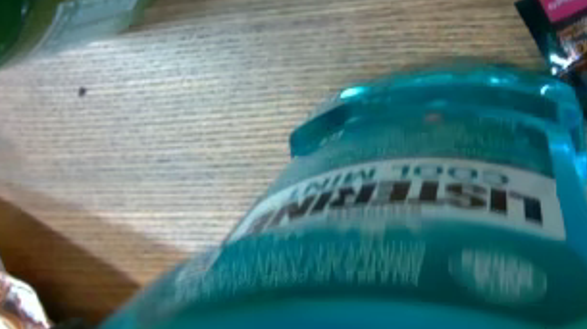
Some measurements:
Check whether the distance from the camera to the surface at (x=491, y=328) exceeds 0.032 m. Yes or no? yes
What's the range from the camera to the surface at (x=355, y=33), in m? ~0.183 m
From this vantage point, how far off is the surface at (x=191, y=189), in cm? ~22.2 cm
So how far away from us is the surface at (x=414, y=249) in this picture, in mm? ~79 mm
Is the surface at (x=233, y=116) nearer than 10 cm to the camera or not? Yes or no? no
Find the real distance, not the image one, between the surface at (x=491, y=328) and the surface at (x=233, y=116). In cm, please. ~14.9 cm
